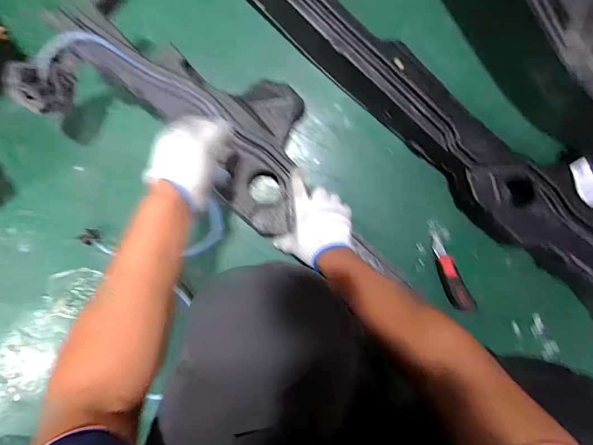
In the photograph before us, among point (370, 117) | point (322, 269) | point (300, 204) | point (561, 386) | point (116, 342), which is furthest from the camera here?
point (370, 117)

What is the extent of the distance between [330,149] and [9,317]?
71.1cm

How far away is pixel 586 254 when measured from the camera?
667mm

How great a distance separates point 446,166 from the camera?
721 mm

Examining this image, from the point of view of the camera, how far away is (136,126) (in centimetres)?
72.3

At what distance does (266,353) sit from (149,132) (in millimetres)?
551

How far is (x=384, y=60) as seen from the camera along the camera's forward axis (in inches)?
25.99

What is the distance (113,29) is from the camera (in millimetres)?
551

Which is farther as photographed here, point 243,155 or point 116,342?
point 243,155

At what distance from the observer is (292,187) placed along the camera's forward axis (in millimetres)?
662

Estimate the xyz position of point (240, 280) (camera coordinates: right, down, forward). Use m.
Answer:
(-0.054, 0.056, 0.356)

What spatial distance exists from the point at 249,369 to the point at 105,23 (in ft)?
1.75

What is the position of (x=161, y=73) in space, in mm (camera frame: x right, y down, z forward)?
(-214, -236, 587)

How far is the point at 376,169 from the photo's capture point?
28.90 inches

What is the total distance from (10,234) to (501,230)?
3.067 ft

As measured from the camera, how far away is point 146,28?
2.396ft

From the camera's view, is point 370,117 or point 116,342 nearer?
point 116,342

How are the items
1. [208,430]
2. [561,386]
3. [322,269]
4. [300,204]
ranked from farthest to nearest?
[300,204], [322,269], [561,386], [208,430]

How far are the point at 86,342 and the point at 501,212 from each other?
68.7 centimetres

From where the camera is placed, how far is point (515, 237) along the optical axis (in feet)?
2.31

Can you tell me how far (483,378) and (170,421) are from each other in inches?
12.19

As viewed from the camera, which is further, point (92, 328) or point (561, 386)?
point (561, 386)

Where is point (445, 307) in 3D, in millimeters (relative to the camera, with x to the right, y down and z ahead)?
(299, 171, 746)
